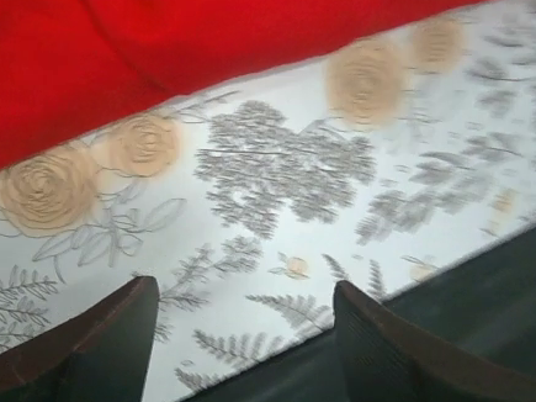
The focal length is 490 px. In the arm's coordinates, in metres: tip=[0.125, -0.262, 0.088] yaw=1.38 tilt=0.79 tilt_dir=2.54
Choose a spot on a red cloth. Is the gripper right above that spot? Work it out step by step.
Red cloth: at (10, 42)
Going straight down, the gripper lands at: (185, 250)
Gap right in the picture ≈ -0.063 m
Gap up in the picture ≈ 0.077 m
Picture right, in the arm's axes = (cos(yaw), sin(yaw)) = (cos(1.38), sin(1.38)) = (0.190, 0.982)
Picture up, in the arm's axes = (-sin(yaw), cos(yaw)) = (-0.982, 0.190)
Move = gap right × picture right + gap up × picture up = -0.063 × (0.190, 0.982) + 0.077 × (-0.982, 0.190) = (-0.088, -0.047) m
Goal = tip + move = (0.125, -0.262) + (-0.088, -0.047) = (0.037, -0.309) m
Length of the move = √((-0.088)² + (-0.047)²) = 0.100 m
Lined up (within 0.02 m)? 0.100 ≥ 0.02, so no
